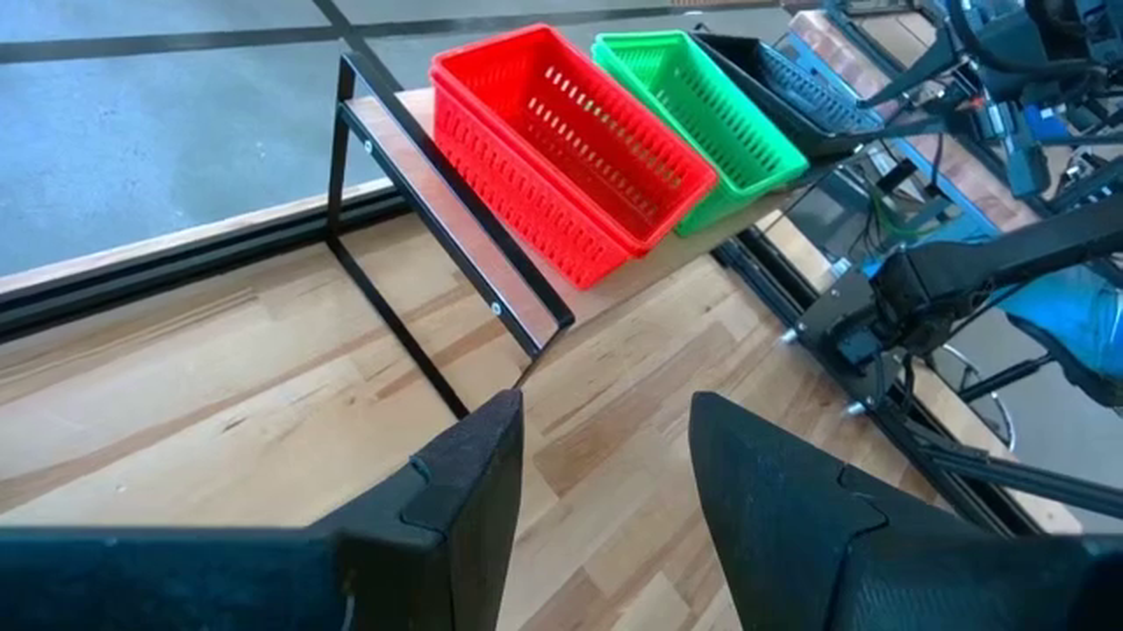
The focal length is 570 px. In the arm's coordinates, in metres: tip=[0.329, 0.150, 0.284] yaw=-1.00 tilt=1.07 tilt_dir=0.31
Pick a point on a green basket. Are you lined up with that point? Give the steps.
Green basket: pixel (657, 62)
Spot straight below the gripper: below the image
Gap right in the image ≈ 0.113 m
Gap up in the image ≈ 0.394 m
Image right, in the arm's axes = (cos(yaw), sin(yaw)) = (cos(-1.00), sin(-1.00)) = (0.540, -0.841)
Image up, in the arm's axes = (-sin(yaw), cos(yaw)) = (0.841, 0.540)
Move = gap right × image right + gap up × image up = 0.113 × (0.540, -0.841) + 0.394 × (0.841, 0.540) = (0.392, 0.118) m
New position = tip + move = (0.329, 0.150) + (0.392, 0.118) = (0.721, 0.268) m
Length of the move = √(0.392² + 0.118²) = 0.409 m
Lined up (within 0.02 m)? 0.409 ≥ 0.02, so no
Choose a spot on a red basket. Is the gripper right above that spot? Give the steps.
Red basket: pixel (583, 209)
Spot straight below the gripper: below the image
Gap right in the image ≈ 0.039 m
Gap up in the image ≈ 0.171 m
Image right, in the arm's axes = (cos(yaw), sin(yaw)) = (cos(-1.00), sin(-1.00)) = (0.540, -0.841)
Image up, in the arm's axes = (-sin(yaw), cos(yaw)) = (0.841, 0.540)
Move = gap right × image right + gap up × image up = 0.039 × (0.540, -0.841) + 0.171 × (0.841, 0.540) = (0.165, 0.060) m
New position = tip + move = (0.329, 0.150) + (0.165, 0.060) = (0.494, 0.210) m
Length of the move = √(0.165² + 0.060²) = 0.176 m
Lined up (within 0.02 m)? 0.176 ≥ 0.02, so no
